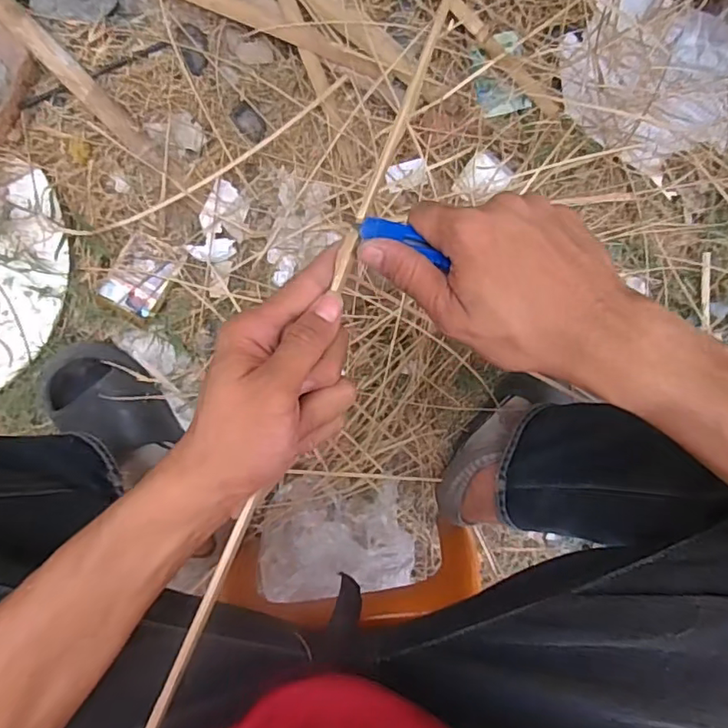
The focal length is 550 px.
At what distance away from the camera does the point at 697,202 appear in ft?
2.201

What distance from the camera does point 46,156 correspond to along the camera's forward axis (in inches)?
25.52

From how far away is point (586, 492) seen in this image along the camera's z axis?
0.512m

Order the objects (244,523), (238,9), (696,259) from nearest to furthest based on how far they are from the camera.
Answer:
1. (244,523)
2. (238,9)
3. (696,259)

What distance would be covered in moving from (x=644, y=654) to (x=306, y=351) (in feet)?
0.950

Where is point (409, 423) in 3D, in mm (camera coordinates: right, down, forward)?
(60, 75, 719)

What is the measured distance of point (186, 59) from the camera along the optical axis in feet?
2.125

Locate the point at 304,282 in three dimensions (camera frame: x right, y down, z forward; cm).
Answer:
(-3.2, -4.6, 30.7)

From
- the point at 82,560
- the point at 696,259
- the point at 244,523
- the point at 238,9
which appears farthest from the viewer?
the point at 696,259

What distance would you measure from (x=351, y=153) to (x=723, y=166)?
46.9cm

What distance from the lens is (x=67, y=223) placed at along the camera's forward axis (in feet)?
2.211

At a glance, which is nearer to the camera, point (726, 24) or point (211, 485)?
point (211, 485)

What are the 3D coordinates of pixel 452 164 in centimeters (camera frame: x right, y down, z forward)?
(11.0, -24.8, 66.8)

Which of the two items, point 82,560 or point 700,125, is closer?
point 82,560

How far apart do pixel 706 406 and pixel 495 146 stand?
50.2 cm

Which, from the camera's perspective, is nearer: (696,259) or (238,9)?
(238,9)

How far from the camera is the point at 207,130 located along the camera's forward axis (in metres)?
0.662

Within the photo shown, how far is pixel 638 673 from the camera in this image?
0.358 meters

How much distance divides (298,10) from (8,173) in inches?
15.35

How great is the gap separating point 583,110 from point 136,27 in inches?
21.45

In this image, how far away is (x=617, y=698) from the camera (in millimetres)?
365

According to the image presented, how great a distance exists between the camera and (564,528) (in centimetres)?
53.6

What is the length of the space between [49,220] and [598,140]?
67.0 cm
